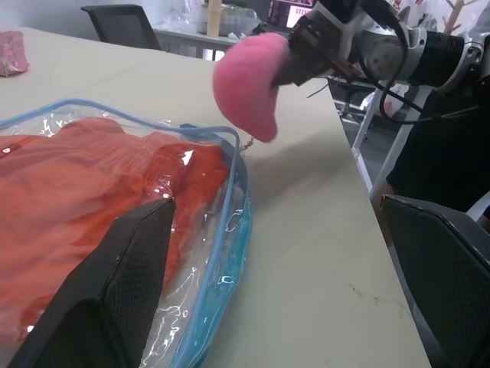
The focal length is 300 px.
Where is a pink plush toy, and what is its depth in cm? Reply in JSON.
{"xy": [246, 97], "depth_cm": 25.5}
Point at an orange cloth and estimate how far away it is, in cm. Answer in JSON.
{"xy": [69, 182], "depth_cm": 19.2}
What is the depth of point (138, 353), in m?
0.067
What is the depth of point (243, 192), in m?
0.245
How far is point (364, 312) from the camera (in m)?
0.184
